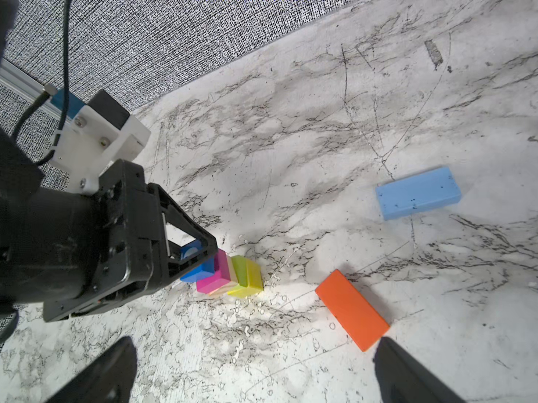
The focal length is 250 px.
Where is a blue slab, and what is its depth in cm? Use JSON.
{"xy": [429, 190], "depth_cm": 21.5}
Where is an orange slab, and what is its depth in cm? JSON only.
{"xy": [365, 326], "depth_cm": 20.2}
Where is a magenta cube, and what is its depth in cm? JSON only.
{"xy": [211, 283], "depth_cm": 22.1}
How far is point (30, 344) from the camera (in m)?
0.480
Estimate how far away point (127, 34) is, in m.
0.523
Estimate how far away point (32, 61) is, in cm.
61.8
